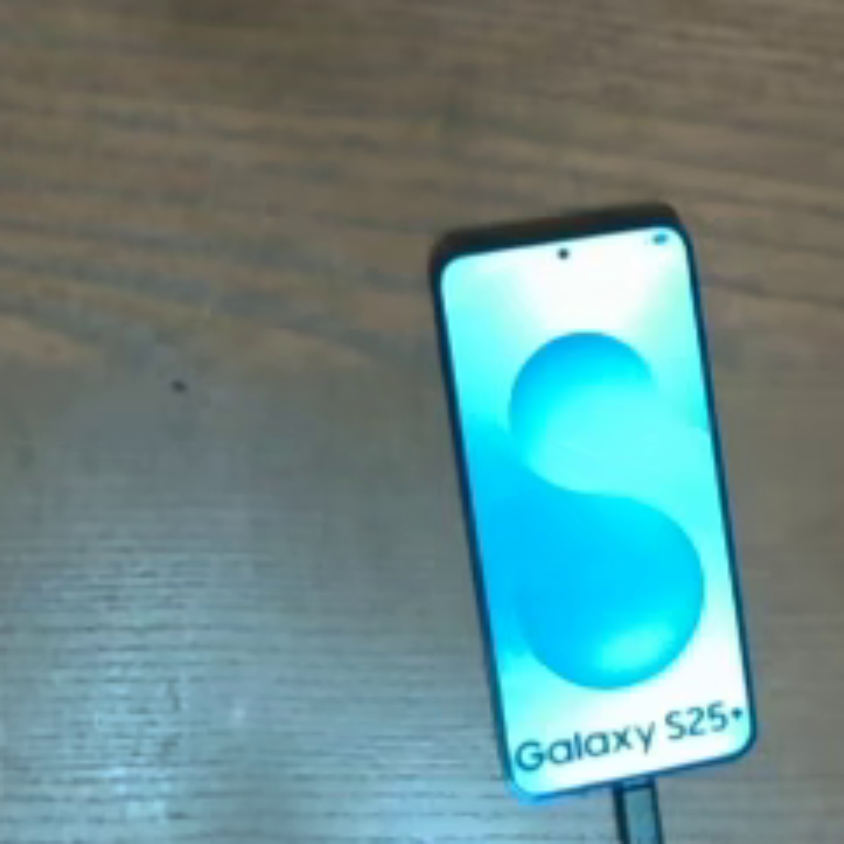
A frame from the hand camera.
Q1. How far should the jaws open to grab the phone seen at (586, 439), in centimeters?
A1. 7.4 cm.

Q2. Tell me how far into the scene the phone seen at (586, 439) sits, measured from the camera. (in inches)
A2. 12.6 in.

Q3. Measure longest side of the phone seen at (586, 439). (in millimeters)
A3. 160 mm.

